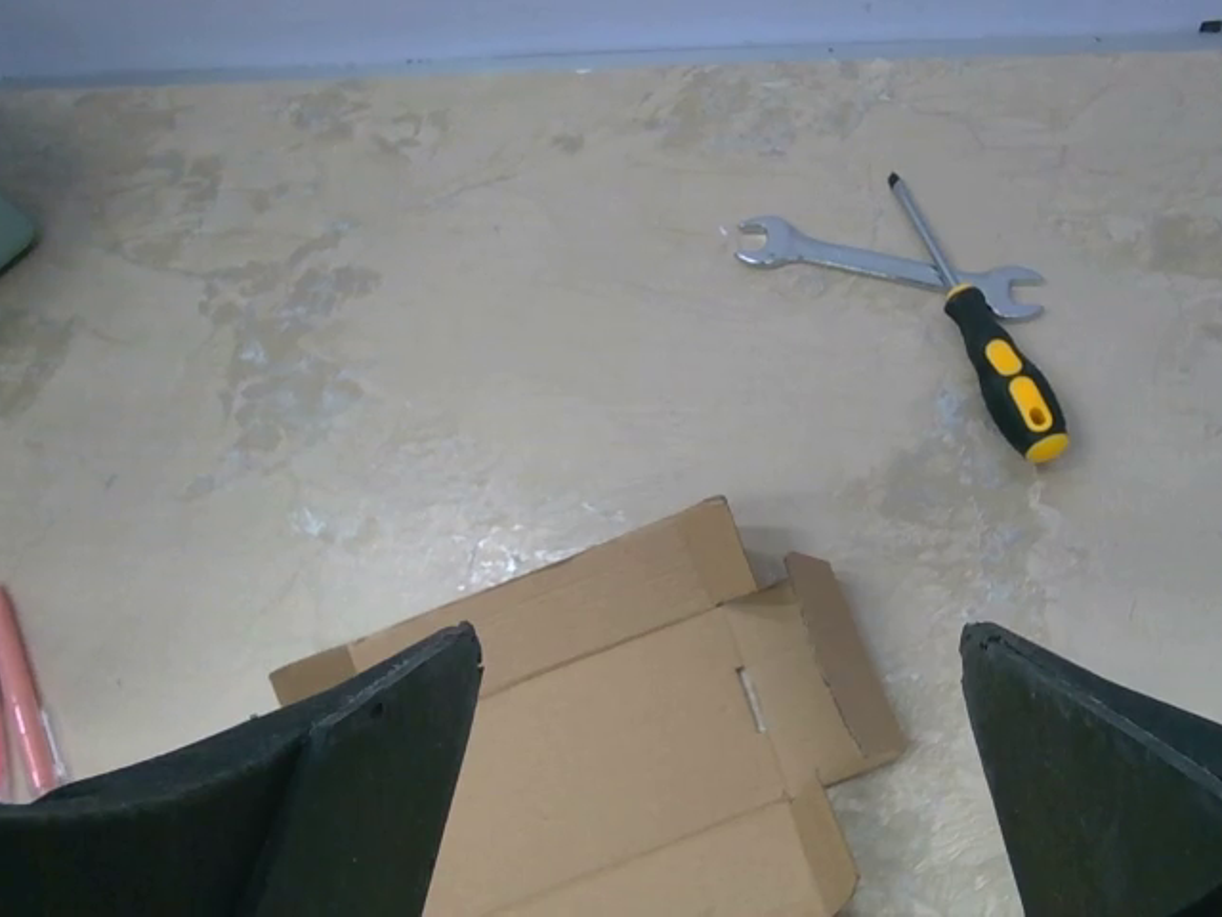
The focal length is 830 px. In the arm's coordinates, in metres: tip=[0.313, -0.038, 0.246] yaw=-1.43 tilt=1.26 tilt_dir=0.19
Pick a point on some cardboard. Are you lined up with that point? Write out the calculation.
Cardboard: pixel (684, 705)
Spot straight below the gripper: (812, 829)
Error right in the image: about -0.054 m
Error up in the image: about 0.054 m
Image right, in the arm's axes = (cos(yaw), sin(yaw)) = (cos(-1.43), sin(-1.43)) = (0.140, -0.990)
Image up, in the arm's axes = (-sin(yaw), cos(yaw)) = (0.990, 0.140)
Move = error right * image right + error up * image up = -0.054 * (0.140, -0.990) + 0.054 * (0.990, 0.140) = (0.046, 0.061) m
New position = tip + move = (0.313, -0.038) + (0.046, 0.061) = (0.359, 0.023) m
Distance to move = sqrt(0.046^2 + 0.061^2) = 0.076 m
Lined up (within 0.02 m)? 0.076 >= 0.02, so no
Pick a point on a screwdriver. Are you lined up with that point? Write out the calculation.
Screwdriver: pixel (1022, 405)
Spot straight below the gripper: (812, 829)
Error right in the image: about 0.111 m
Error up in the image: about 0.173 m
Image right, in the arm's axes = (cos(yaw), sin(yaw)) = (cos(-1.43), sin(-1.43)) = (0.140, -0.990)
Image up, in the arm's axes = (-sin(yaw), cos(yaw)) = (0.990, 0.140)
Move = error right * image right + error up * image up = 0.111 * (0.140, -0.990) + 0.173 * (0.990, 0.140) = (0.187, -0.086) m
New position = tip + move = (0.313, -0.038) + (0.187, -0.086) = (0.500, -0.124) m
Distance to move = sqrt(0.187^2 + (-0.086)^2) = 0.206 m
Lined up (within 0.02 m)? 0.206 >= 0.02, so no
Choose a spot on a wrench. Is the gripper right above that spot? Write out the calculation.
Wrench: pixel (791, 247)
Spot straight below the gripper: (812, 829)
Error right in the image: about 0.009 m, after correcting for the viewing angle (in raw pixels, the point is left of the landing spot)
Error up in the image: about 0.305 m
Image right, in the arm's axes = (cos(yaw), sin(yaw)) = (cos(-1.43), sin(-1.43)) = (0.140, -0.990)
Image up, in the arm's axes = (-sin(yaw), cos(yaw)) = (0.990, 0.140)
Move = error right * image right + error up * image up = 0.009 * (0.140, -0.990) + 0.305 * (0.990, 0.140) = (0.303, 0.034) m
New position = tip + move = (0.313, -0.038) + (0.303, 0.034) = (0.616, -0.004) m
Distance to move = sqrt(0.303^2 + 0.034^2) = 0.305 m
Lined up (within 0.02 m)? 0.305 >= 0.02, so no
